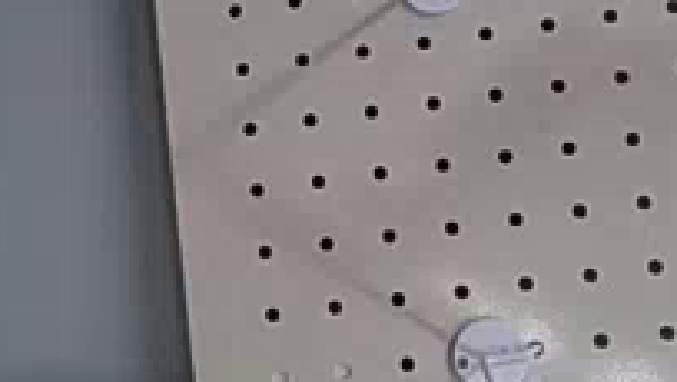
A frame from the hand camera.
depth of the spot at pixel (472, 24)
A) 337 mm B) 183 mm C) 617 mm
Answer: A
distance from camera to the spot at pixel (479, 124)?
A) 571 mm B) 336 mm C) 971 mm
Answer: B
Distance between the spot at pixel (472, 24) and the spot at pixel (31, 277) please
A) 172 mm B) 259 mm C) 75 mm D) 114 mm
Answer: B
